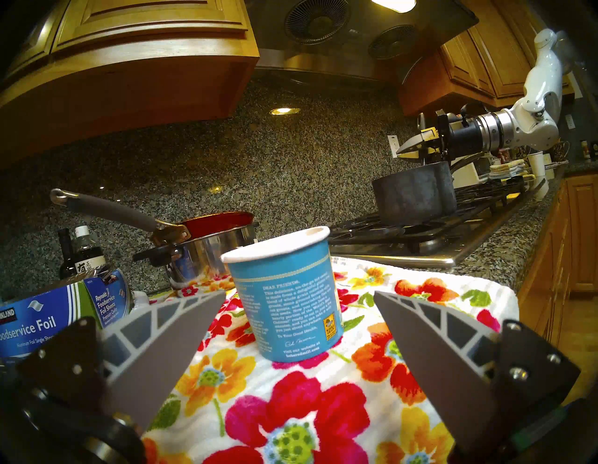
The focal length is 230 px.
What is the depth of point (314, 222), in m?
0.82
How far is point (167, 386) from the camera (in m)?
0.07
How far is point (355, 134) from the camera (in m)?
0.94
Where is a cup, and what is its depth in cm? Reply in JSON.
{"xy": [285, 298], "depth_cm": 14.5}
